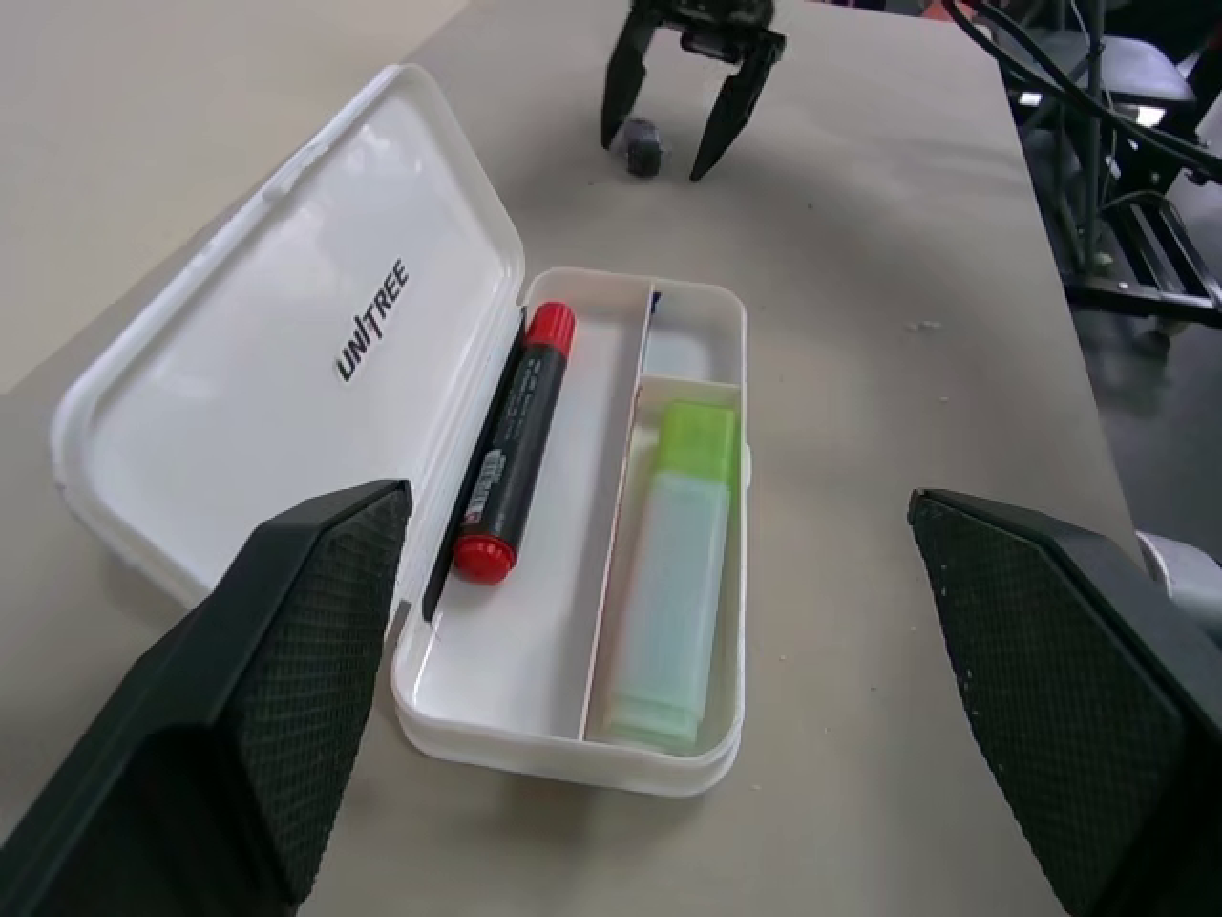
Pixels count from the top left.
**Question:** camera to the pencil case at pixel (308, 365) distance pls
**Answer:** 18.2 cm

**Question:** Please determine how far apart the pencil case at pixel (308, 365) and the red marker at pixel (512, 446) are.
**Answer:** 6.7 cm

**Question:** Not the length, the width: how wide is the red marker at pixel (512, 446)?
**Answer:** 1.7 cm

